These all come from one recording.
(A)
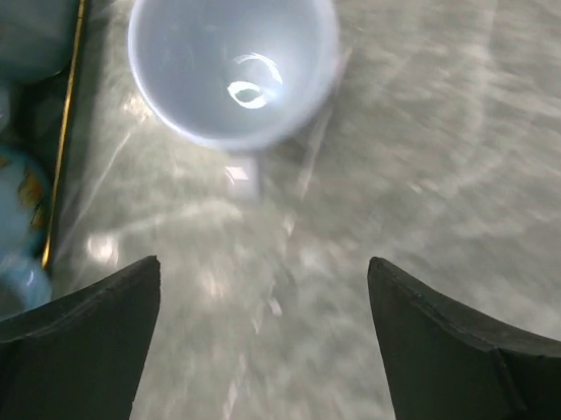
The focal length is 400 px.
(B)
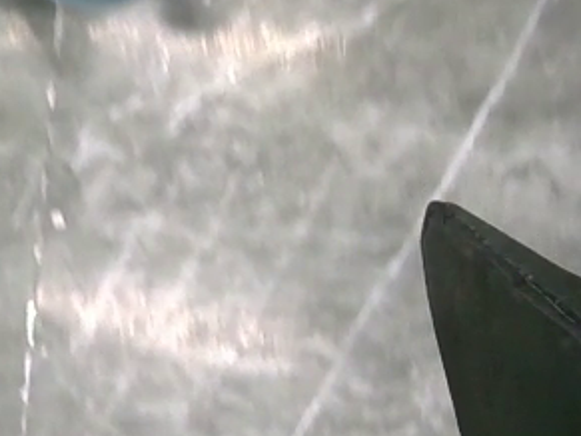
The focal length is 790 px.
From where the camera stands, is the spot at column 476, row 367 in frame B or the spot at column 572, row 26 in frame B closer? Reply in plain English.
Measured from the camera, the closer of the spot at column 476, row 367 in frame B and the spot at column 572, row 26 in frame B is the spot at column 476, row 367 in frame B.

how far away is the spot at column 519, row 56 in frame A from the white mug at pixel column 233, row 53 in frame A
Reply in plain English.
Between the white mug at pixel column 233, row 53 in frame A and the spot at column 519, row 56 in frame A, the distance is 17.8cm.

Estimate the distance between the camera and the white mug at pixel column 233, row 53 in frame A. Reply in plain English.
Looking through the camera, the white mug at pixel column 233, row 53 in frame A is about 20.9cm away.

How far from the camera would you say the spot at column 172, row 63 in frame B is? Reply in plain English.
In camera coordinates, the spot at column 172, row 63 in frame B has a depth of 33.5cm.

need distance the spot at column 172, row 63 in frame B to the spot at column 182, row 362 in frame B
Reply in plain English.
The vector from the spot at column 172, row 63 in frame B to the spot at column 182, row 362 in frame B has a length of 13.2cm.

